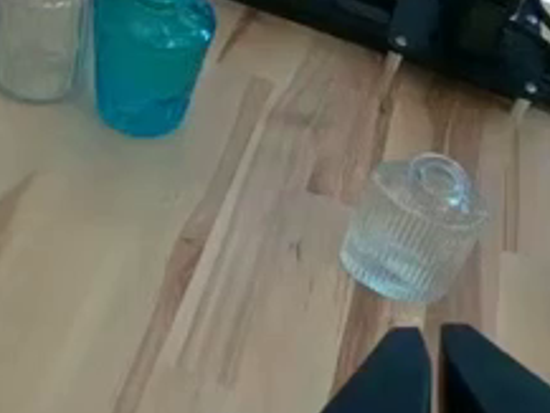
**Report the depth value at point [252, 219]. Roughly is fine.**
The distance between the lens and point [252, 219] is 50 cm.

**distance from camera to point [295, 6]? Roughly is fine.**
The distance from the camera to point [295, 6] is 65 cm.

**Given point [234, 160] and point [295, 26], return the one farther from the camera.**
Of the pair point [234, 160] and point [295, 26], the one farther out is point [295, 26].

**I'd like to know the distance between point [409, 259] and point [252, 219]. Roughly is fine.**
In the real scene, point [409, 259] and point [252, 219] are separated by 10 cm, point to point.

